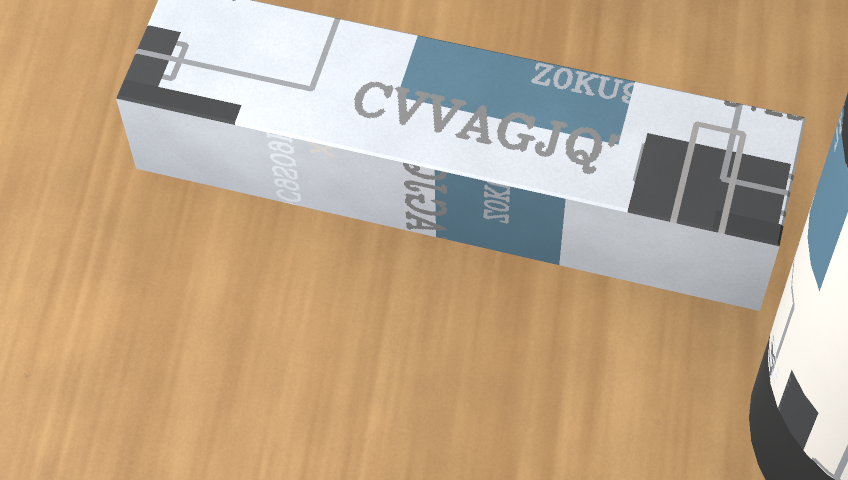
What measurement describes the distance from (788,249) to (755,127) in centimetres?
4.8

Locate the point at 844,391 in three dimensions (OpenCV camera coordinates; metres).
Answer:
(0.106, 0.038, 0.460)

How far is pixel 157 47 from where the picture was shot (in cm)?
57.0

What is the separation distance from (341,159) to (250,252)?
1.90 inches

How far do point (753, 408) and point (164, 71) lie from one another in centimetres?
20.6

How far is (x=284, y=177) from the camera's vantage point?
57.5 cm

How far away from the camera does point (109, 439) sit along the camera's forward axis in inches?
21.64

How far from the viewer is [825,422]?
1.572 feet

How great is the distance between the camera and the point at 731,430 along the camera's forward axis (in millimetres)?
548

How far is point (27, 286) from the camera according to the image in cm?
57.6

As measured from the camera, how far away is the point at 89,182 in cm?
59.5

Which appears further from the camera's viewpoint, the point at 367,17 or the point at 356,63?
the point at 367,17

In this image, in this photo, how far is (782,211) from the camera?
0.537 metres

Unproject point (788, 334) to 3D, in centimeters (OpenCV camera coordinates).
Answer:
(9.6, 2.5, 48.4)

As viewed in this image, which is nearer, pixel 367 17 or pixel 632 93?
pixel 632 93

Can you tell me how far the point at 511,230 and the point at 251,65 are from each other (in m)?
0.095

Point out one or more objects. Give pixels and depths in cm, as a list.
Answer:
- box (465, 144): 55.0 cm
